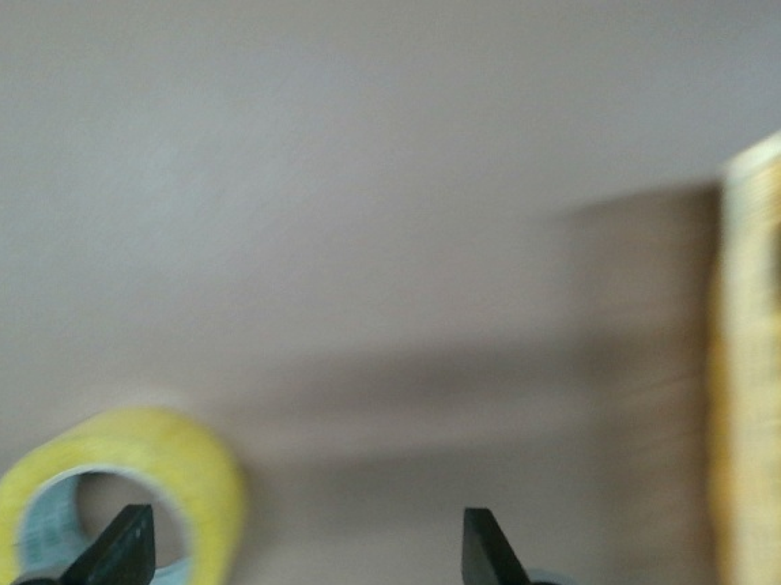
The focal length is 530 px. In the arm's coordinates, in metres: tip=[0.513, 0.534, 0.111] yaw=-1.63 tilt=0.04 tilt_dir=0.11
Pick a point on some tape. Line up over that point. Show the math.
Tape: at (33, 533)
Spot straight below the gripper: (328, 421)
Error right in the image ≈ -0.133 m
Error up in the image ≈ -0.039 m
Image right, in the arm's axes = (cos(yaw), sin(yaw)) = (cos(-1.63), sin(-1.63)) = (-0.059, -0.998)
Image up, in the arm's axes = (-sin(yaw), cos(yaw)) = (0.998, -0.059)
Move = error right × image right + error up × image up = -0.133 × (-0.059, -0.998) + (-0.039) × (0.998, -0.059) = (-0.031, 0.135) m
New position = tip + move = (0.513, 0.534) + (-0.031, 0.135) = (0.482, 0.669) m
Length of the move = √((-0.031)² + 0.135²) = 0.139 m
Lined up before the move (within 0.02 m)? 0.139 ≥ 0.02, so no
